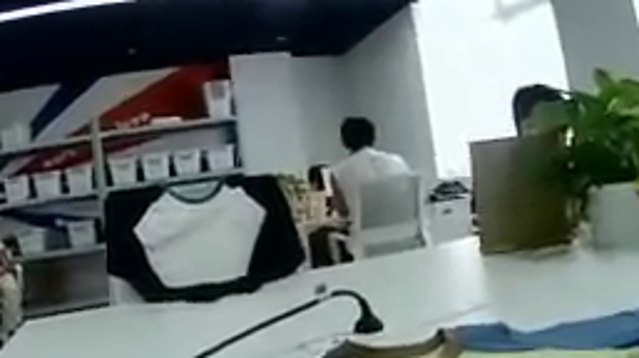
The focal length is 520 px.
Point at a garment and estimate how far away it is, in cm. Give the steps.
Location: (195, 237)
Endpoints: (143, 242), (257, 232)
Size in the image = sqrt((257 - 143)^2 + (242 - 232)^2) = 114 px
Actual size ≈ 28.2 cm
Depth = focal length * actual size / size in the image = 520 * 28.2 / 114 = 128.6 cm
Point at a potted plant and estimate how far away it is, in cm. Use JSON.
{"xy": [615, 167], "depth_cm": 91.3}
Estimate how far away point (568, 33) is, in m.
2.761
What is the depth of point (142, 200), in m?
1.258
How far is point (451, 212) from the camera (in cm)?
352.6
